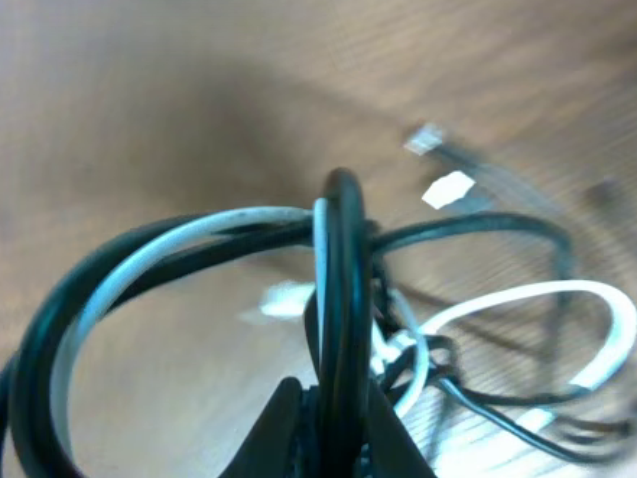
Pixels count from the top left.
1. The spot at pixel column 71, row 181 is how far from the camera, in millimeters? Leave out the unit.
260
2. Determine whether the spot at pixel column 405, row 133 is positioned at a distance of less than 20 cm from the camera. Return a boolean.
false
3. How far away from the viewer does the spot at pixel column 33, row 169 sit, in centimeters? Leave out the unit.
26
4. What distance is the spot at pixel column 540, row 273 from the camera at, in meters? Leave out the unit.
0.26
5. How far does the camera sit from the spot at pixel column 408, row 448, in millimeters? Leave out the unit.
65
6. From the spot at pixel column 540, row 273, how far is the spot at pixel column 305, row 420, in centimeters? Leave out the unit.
22
